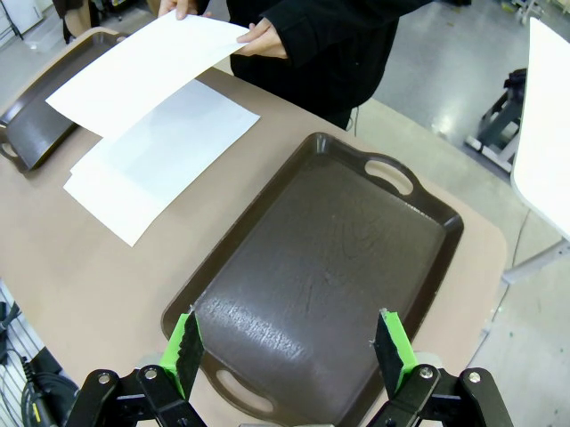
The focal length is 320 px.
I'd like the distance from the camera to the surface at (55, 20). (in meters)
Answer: 2.282 m
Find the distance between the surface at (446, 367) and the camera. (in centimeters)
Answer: 38.5 cm
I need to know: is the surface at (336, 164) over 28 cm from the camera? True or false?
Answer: True
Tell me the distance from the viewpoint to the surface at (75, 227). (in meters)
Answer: 0.460 m
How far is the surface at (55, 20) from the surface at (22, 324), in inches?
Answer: 140.3 in
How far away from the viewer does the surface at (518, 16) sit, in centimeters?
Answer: 268.1 cm
